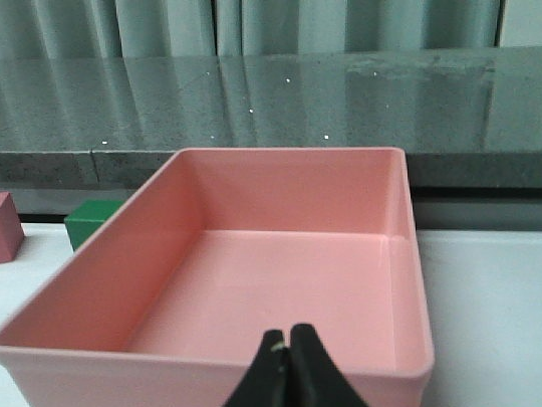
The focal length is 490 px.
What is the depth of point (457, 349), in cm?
38.1
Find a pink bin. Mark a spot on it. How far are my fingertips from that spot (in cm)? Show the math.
Where the fingertips would meet: pixel (294, 364), depth ~ 11.7 cm
Pink bin: pixel (240, 243), depth ~ 53.9 cm
Forward = object depth - fingertip depth = 53.9 - 11.7 = 42.2 cm
Right of the fingertips ~ -5.7 cm
Down from the fingertips ~ -1.8 cm
Distance = sqrt(forward**2 + right**2 + down**2) = sqrt(42.2**2 + (-5.7)**2 + (-1.8)**2) = 42.6 cm
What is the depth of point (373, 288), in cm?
44.9
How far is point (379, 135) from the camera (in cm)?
54.7
